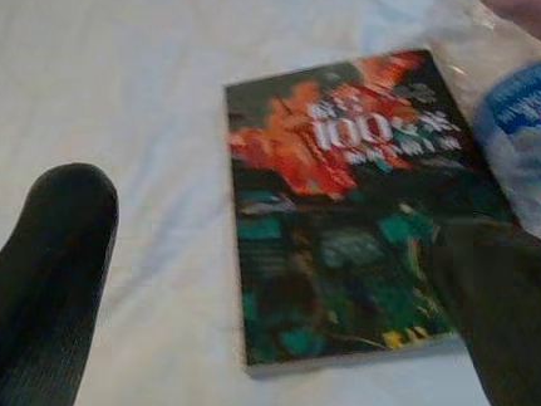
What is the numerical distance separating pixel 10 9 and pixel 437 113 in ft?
1.65

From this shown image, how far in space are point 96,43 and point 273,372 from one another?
1.203 feet

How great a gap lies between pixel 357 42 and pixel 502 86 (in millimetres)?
145

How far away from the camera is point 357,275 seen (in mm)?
255

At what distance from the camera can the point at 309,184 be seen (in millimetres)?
295

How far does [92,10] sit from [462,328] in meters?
0.53

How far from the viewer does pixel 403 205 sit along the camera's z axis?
27.5 cm

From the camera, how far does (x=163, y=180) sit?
1.072 feet

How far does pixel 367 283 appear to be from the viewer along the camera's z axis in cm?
25.1

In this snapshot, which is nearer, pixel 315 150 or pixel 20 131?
pixel 315 150

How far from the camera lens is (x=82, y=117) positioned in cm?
39.5

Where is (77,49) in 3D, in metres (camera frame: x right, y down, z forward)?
(-0.182, -0.144, 0.474)

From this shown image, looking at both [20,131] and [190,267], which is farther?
[20,131]

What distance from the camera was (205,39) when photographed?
1.448ft

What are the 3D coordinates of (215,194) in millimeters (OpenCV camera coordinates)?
(-33, -5, 308)

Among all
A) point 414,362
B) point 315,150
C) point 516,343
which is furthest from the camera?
point 315,150

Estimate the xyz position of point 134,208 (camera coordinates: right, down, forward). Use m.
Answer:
(-0.084, 0.004, 0.315)

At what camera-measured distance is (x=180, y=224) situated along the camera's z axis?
0.30m

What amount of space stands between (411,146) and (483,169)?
0.04 meters

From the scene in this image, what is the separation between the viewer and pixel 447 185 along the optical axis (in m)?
0.28

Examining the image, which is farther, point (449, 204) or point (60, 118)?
point (60, 118)

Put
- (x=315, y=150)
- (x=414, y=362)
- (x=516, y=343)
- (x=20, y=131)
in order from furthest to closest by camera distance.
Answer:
1. (x=20, y=131)
2. (x=315, y=150)
3. (x=414, y=362)
4. (x=516, y=343)

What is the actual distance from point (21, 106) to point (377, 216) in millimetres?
319
